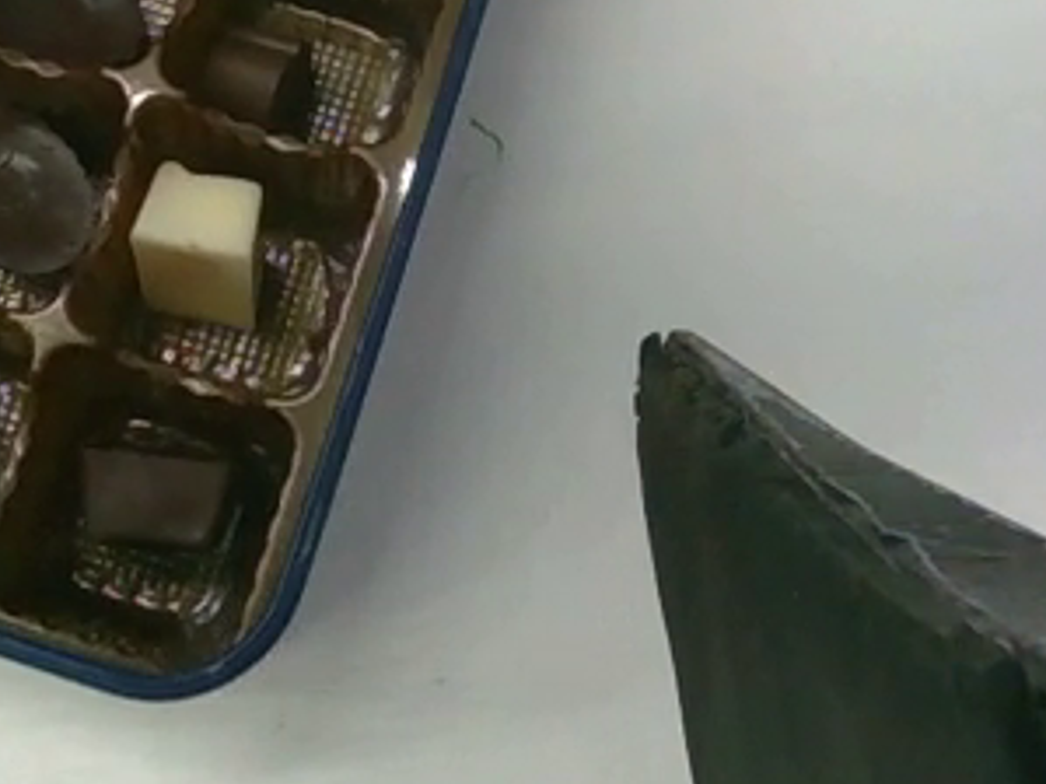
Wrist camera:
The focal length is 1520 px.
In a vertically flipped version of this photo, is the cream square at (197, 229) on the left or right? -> Left
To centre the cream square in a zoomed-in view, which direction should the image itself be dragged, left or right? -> Right
